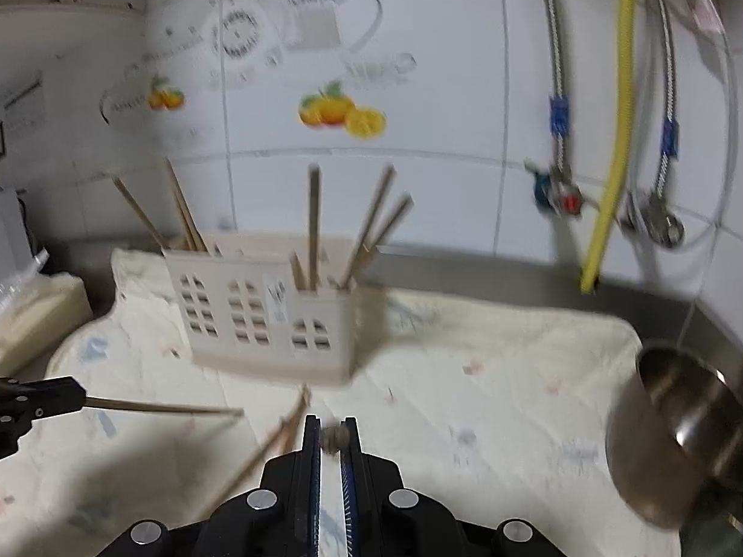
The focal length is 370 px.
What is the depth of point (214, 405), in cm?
36.8
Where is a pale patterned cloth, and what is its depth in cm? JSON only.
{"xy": [488, 402], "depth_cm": 35.3}
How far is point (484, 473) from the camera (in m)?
0.28
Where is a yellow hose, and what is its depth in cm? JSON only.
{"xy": [592, 271], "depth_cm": 34.7}
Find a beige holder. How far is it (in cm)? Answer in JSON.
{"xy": [247, 318], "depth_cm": 36.2}
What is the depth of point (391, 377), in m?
0.40
